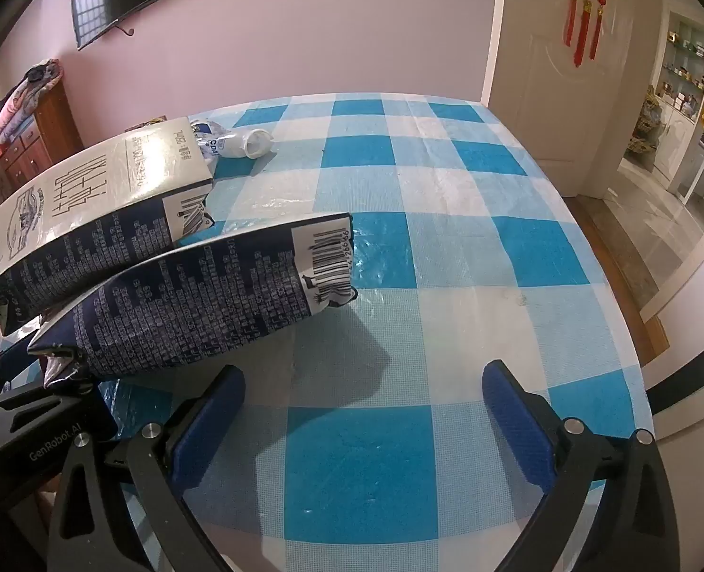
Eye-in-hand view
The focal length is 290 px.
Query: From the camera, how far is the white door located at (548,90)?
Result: 69.2 cm
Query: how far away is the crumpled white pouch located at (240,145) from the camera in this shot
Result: 19.7 cm
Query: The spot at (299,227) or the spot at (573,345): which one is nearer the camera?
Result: the spot at (299,227)
